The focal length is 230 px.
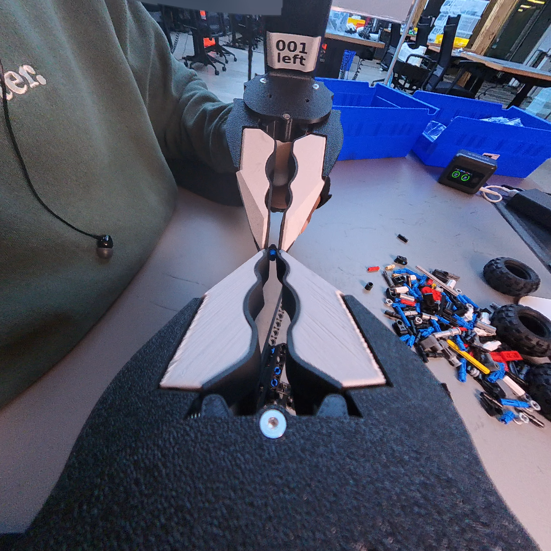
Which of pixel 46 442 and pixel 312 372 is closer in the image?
pixel 312 372

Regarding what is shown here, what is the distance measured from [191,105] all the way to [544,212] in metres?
0.625

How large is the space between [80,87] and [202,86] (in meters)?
0.217

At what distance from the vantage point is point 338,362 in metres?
0.070

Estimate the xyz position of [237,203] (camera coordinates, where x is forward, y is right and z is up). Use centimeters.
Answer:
(34.7, -5.7, 10.8)

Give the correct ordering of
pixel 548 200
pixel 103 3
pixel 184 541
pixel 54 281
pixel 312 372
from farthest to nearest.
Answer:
1. pixel 548 200
2. pixel 103 3
3. pixel 54 281
4. pixel 312 372
5. pixel 184 541

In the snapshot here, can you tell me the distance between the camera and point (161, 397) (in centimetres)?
6.0

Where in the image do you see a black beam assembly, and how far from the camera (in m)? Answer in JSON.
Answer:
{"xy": [273, 362], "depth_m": 0.166}

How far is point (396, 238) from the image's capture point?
34.8cm

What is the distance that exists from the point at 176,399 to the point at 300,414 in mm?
139

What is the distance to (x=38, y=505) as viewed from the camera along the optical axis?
13.5 centimetres

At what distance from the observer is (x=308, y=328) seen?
8.1 cm

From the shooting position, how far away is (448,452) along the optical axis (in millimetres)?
51

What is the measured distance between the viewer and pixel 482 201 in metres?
0.462

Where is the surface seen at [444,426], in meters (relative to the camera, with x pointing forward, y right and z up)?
(0.055, 0.040, -0.036)

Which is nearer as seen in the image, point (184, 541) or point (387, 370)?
point (184, 541)

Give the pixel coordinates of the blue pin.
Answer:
(272, 253)

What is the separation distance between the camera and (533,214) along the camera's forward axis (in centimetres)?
43.2
